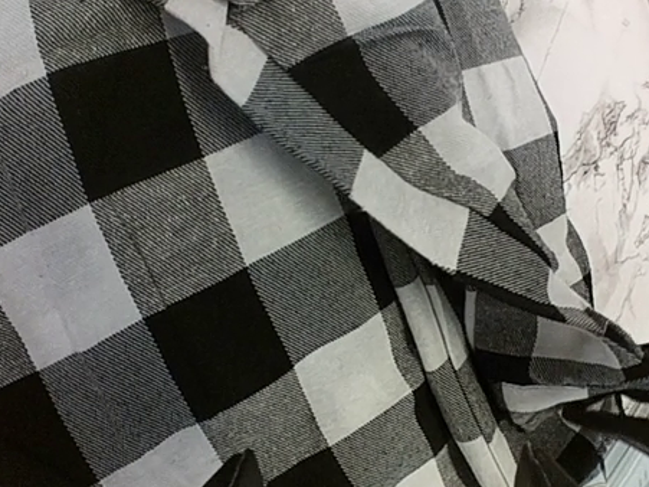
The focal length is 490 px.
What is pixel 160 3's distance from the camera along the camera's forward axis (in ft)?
0.401

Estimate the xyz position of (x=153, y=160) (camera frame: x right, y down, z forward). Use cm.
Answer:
(-5.3, -2.5, 14.2)

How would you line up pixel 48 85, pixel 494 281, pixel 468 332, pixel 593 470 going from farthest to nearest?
pixel 593 470 > pixel 468 332 > pixel 494 281 > pixel 48 85

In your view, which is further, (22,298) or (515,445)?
(515,445)

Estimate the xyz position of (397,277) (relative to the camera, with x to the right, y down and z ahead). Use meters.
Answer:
(0.028, 0.013, 0.184)

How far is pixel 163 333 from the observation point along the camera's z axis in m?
0.147

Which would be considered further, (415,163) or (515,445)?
(515,445)

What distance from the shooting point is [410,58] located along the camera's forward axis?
14.2 cm

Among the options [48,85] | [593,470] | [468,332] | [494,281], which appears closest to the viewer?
[48,85]

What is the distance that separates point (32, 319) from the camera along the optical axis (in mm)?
127

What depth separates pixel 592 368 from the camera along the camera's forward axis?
15.3 centimetres

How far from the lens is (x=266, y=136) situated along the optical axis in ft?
0.520

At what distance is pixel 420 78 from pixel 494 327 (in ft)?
0.314

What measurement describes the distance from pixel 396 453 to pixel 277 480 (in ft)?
0.170

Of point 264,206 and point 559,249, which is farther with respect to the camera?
point 559,249

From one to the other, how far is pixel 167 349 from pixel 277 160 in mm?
71

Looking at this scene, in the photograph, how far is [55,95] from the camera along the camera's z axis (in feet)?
0.412

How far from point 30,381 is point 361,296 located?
0.118 m

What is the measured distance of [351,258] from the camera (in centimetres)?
17.6

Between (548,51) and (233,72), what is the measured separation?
0.637ft

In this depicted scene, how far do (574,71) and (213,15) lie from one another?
0.727 feet

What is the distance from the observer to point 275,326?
164 millimetres

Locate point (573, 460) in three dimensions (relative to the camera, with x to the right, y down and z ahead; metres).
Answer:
(0.127, 0.116, 0.213)
